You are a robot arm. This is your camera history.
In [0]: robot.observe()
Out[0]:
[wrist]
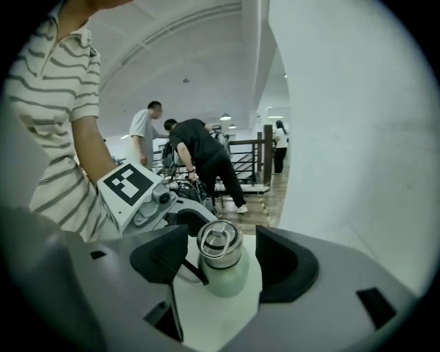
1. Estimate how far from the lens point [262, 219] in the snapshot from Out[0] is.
1.29 meters
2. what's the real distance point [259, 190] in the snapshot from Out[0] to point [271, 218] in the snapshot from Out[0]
0.68 meters
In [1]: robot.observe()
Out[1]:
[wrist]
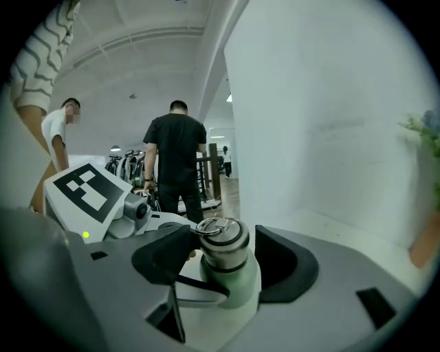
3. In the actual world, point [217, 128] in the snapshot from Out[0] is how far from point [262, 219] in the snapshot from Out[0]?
1.41 meters
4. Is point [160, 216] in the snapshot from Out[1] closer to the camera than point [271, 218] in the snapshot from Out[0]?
yes
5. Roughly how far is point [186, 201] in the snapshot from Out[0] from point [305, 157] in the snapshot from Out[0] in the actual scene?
0.61 meters
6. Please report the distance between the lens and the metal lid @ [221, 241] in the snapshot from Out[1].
0.08 meters
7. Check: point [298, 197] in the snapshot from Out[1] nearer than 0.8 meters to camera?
yes
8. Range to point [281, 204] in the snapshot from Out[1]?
0.45 meters
